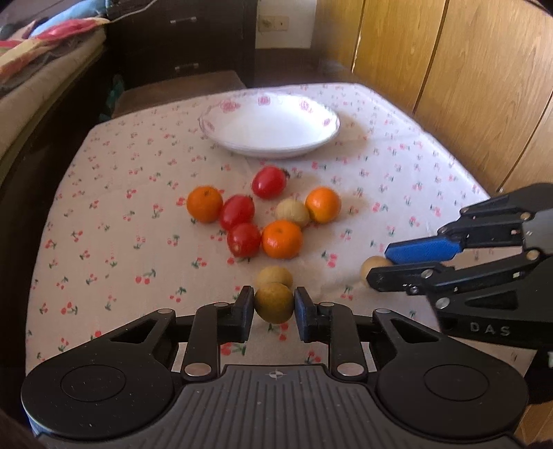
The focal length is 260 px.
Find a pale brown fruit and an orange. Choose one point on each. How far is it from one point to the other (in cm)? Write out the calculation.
Pale brown fruit: pixel (292, 213), depth: about 22.4 cm
Orange: pixel (204, 204), depth: about 22.1 cm
Offset in the image plane: about 7.8 cm
Depth offset = 22.4 - 22.1 = 0.3 cm
Straight-line distance = sqrt(offset in the image plane^2 + depth offset^2) = sqrt(7.8^2 + 0.3^2) = 7.8 cm
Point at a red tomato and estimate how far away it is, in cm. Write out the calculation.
Pixel: (237, 211)
Edge pixels: (219, 218), (254, 205)
Size in the image = sqrt((254 - 219)^2 + (218 - 205)^2) = 37 px
Real size: about 3.3 cm
Depth = focal length * real size / size in the image = 260 * 3.3 / 37 = 23.2 cm
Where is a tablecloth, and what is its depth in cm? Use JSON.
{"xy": [103, 214], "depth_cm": 23.1}
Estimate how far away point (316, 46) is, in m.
1.17
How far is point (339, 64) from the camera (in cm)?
106.2
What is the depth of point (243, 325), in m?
0.10
